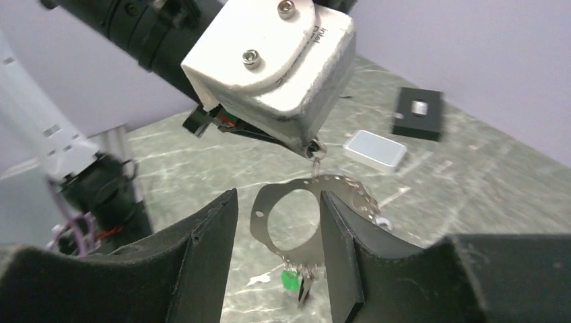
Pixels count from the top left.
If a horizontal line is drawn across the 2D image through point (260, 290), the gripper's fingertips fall above it.
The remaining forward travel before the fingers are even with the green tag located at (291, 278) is 5 centimeters.
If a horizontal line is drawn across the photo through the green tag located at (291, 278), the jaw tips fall above it.
